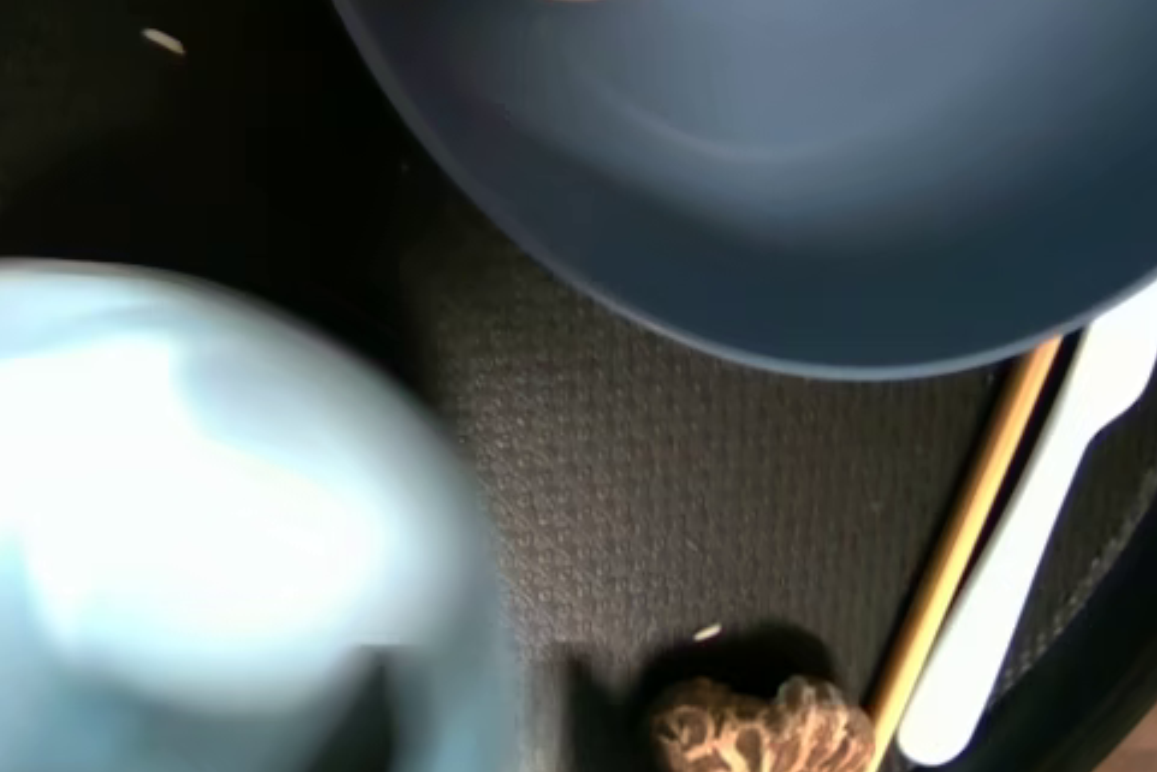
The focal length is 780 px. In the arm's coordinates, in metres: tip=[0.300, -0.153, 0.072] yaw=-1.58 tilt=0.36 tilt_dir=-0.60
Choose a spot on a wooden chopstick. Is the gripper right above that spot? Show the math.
Wooden chopstick: pixel (1023, 386)
Where the gripper would land: (404, 508)
Error right in the picture ≈ 0.150 m
Error up in the picture ≈ 0.025 m
Picture right, in the arm's axes = (cos(yaw), sin(yaw)) = (cos(-1.58), sin(-1.58)) = (-0.009, -1.000)
Picture up, in the arm's axes = (-sin(yaw), cos(yaw)) = (1.000, -0.009)
Move = error right × picture right + error up × picture up = 0.150 × (-0.009, -1.000) + 0.025 × (1.000, -0.009) = (0.024, -0.150) m
New position = tip + move = (0.300, -0.153) + (0.024, -0.150) = (0.324, -0.303) m
Length of the move = √(0.024² + (-0.150)²) = 0.152 m
Lined up (within 0.02 m)? 0.152 ≥ 0.02, so no
